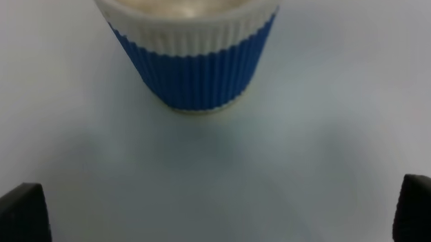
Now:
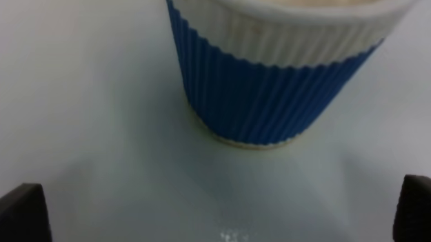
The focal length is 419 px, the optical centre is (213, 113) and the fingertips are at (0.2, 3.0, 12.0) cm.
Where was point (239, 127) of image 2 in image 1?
[183, 100]
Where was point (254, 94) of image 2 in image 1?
[182, 76]
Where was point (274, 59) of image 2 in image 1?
[185, 52]
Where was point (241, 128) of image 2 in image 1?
[185, 100]
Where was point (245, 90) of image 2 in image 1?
[175, 74]
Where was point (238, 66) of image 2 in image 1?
[162, 59]
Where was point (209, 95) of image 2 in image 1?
[152, 79]
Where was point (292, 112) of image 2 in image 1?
[218, 82]
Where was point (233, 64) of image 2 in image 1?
[158, 59]
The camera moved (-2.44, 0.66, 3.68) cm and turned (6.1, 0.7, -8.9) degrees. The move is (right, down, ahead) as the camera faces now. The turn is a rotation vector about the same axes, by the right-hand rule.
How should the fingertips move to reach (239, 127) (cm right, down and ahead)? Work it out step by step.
Same point in image 1: (183, 100)
Lens distortion: small
Corrected for the turn = (183, 100) rotated by (-6.1, -0.7, 8.9) degrees = (177, 140)
Shift in x = 177 − 239 = -62 px
Pixels from centre = 177 − 213 = -36 px
Depth = (focal length × move right − pixels from centre × move ahead) ÷ shift = (419 × (-2.44) − (-36) × 3.68) ÷ (-62) = (-1022.36 − (-132.48)) ÷ (-62) = -889.88 ÷ (-62) = 14.4 cm
Right of the camera = (x − centre x) × depth ÷ focal length = (239 − 213) × 14.4 ÷ 419 = 0.9 cm
Down from the camera = (y − centre y) × depth ÷ focal length = (127 − 113) × 14.4 ÷ 419 = 0.5 cm
Offset = (right, down, depth) − fingertips = (0.9, 0.5, 14.4) − (0.2, 3.0, 12.0) = (0.7, -2.5, 2.4) cm
Would the fingertips close on that exact spot? no
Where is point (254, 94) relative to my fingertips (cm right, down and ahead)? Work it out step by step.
Same point in image 1: (182, 76)
Lens distortion: small
Corrected for the turn = (182, 76) rotated by (-6.1, -0.7, 8.9) degrees = (180, 116)
Shift in x = 180 − 254 = -74 px
Pixels from centre = 180 − 213 = -33 px
Depth = (focal length × move right − pixels from centre × move ahead) ÷ shift = (419 × (-2.44) − (-33) × 3.68) ÷ (-74) = (-1022.36 − (-121.44)) ÷ (-74) = -900.92 ÷ (-74) = 12.2 cm
Right of the camera = (x − centre x) × depth ÷ focal length = (254 − 213) × 12.2 ÷ 419 = 1.2 cm
Down from the camera = (y − centre y) × depth ÷ focal length = (94 − 113) × 12.2 ÷ 419 = -0.6 cm
Offset = (right, down, depth) − fingertips = (1.2, -0.6, 12.2) − (0.2, 3.0, 12.0) = (1.0, -3.6, 0.2) cm
Would the fingertips close on that exact spot? no
